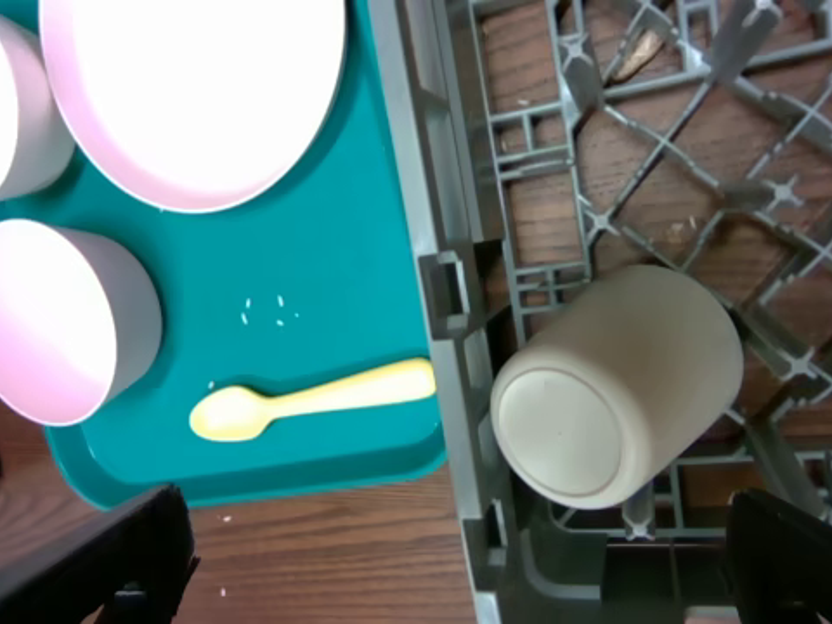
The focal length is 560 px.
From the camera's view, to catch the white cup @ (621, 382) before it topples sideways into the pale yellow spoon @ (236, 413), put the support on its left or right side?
left
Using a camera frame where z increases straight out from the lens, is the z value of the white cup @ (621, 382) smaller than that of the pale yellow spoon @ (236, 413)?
yes
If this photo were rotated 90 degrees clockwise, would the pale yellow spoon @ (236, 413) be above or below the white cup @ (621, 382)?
above
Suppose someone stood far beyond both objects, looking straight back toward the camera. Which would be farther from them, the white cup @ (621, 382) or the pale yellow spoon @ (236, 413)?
the white cup
